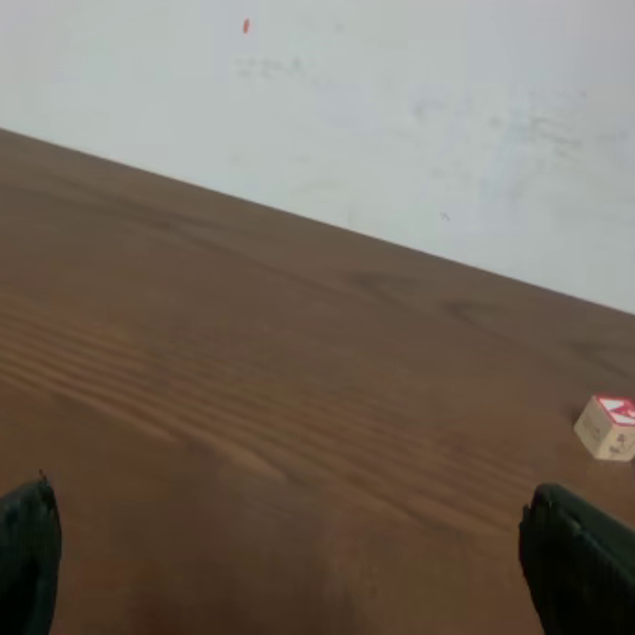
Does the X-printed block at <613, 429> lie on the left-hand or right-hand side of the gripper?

Right

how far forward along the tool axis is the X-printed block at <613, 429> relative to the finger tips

23.8 cm

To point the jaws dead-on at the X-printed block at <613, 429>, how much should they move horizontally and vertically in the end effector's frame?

20.4 cm right; 17.0 cm down

